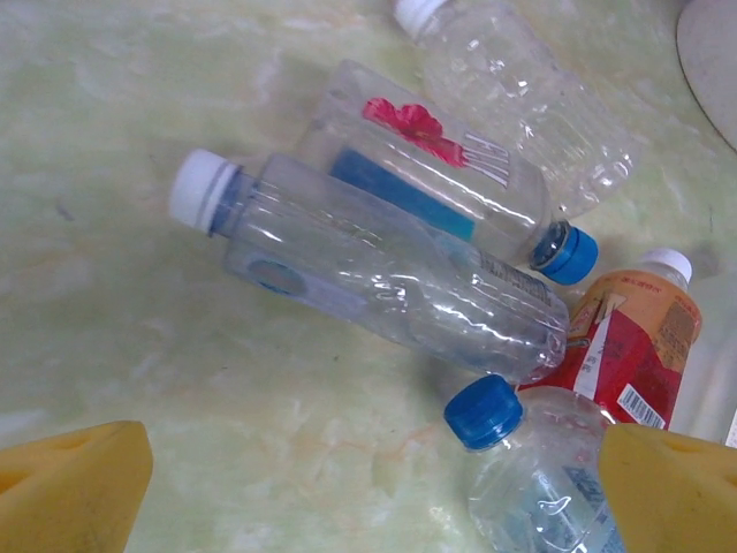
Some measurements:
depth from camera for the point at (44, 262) 18.5 cm
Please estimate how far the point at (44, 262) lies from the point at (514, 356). 20.2 cm
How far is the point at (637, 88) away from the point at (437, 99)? 21.2 cm
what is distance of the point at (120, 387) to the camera 18.1 cm
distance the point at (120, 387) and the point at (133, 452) 10.5 cm
